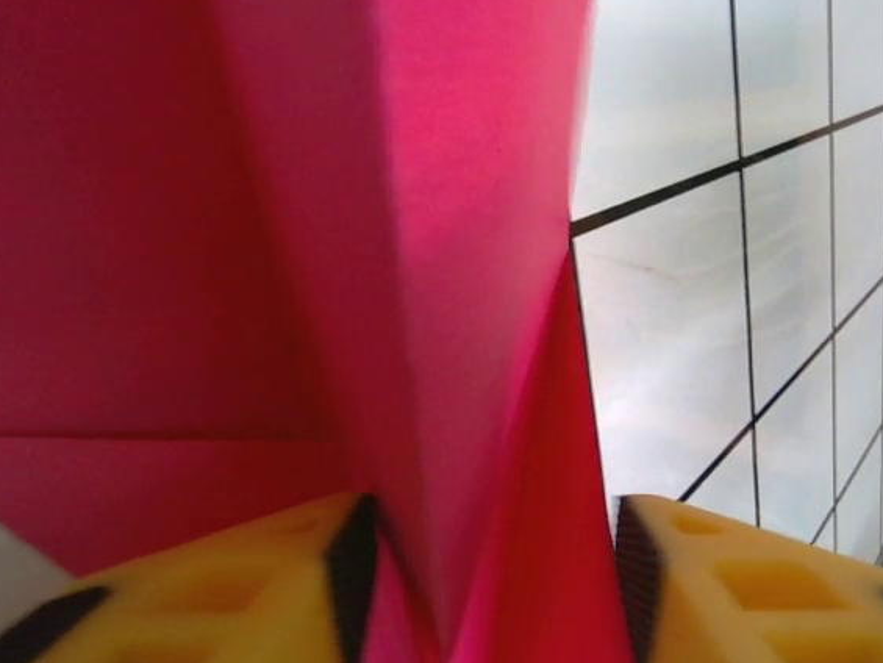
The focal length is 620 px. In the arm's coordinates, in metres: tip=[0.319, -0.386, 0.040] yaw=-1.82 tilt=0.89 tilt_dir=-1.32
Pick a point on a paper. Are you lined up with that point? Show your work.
Paper: pixel (302, 230)
Spot straight below the gripper: (417, 489)
Offset right in the picture ≈ -0.016 m
Offset up in the picture ≈ 0.044 m
Picture right, in the arm's axes = (cos(yaw), sin(yaw)) = (cos(-1.82), sin(-1.82)) = (-0.247, -0.969)
Picture up, in the arm's axes = (-sin(yaw), cos(yaw)) = (0.969, -0.247)
Move = offset right · picture right + offset up · picture up = -0.016 · (-0.247, -0.969) + 0.044 · (0.969, -0.247) = (0.047, 0.005) m
Target = tip + move = (0.319, -0.386) + (0.047, 0.005) = (0.366, -0.381) m
Length of the move = √(0.047² + 0.005²) = 0.047 m
Lined up (within 0.02 m)? 0.047 ≥ 0.02, so no
